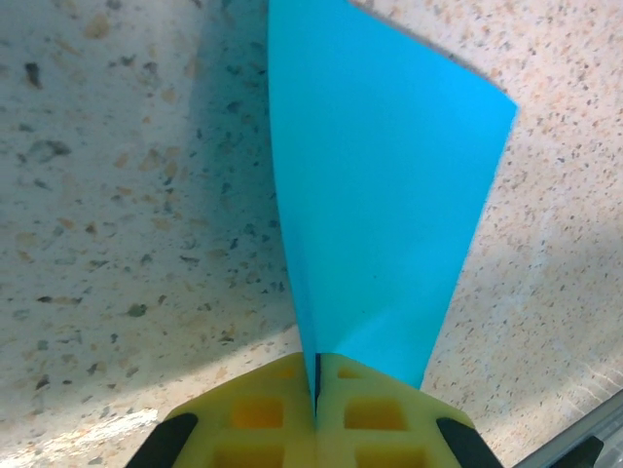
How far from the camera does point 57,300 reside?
74mm

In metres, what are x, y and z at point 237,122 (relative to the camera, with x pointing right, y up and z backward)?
(-0.016, 0.023, -0.079)

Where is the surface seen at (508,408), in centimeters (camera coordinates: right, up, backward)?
(11.8, -10.4, -22.4)

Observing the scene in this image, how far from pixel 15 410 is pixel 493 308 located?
0.168 meters

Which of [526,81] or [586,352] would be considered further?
[586,352]

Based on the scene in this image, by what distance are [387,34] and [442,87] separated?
0.92 inches

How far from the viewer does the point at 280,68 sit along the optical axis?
0.259ft

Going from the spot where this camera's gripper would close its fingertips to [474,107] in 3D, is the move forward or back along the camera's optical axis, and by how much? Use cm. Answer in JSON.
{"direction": "forward", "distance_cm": 1.8}

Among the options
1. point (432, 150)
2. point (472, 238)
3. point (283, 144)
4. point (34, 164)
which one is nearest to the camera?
point (34, 164)

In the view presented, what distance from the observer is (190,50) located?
7.0 centimetres

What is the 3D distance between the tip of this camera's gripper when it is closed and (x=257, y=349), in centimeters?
2.1

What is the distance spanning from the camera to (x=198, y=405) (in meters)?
0.066

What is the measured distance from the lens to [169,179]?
0.251 ft

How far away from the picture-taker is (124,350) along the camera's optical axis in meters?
0.085

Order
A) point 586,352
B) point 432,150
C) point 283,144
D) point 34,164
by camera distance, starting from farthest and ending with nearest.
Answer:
1. point 586,352
2. point 432,150
3. point 283,144
4. point 34,164

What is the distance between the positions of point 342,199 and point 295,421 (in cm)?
5.5

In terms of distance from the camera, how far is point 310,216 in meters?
0.095

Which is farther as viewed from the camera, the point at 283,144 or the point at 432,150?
the point at 432,150

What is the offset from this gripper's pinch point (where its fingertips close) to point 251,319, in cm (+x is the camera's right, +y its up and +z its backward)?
(-1.7, 1.2, -0.7)

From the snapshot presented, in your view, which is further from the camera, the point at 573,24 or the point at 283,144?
the point at 573,24

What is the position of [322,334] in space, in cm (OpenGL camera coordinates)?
(0.3, -3.0, -11.2)

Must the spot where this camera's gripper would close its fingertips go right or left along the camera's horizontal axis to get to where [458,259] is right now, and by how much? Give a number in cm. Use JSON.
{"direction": "right", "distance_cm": 5.1}

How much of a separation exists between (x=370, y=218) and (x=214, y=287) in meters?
0.046

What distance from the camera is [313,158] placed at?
3.55 inches

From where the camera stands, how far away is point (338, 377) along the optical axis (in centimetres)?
7.7

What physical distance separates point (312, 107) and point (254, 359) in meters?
0.069

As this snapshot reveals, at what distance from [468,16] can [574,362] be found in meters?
0.255
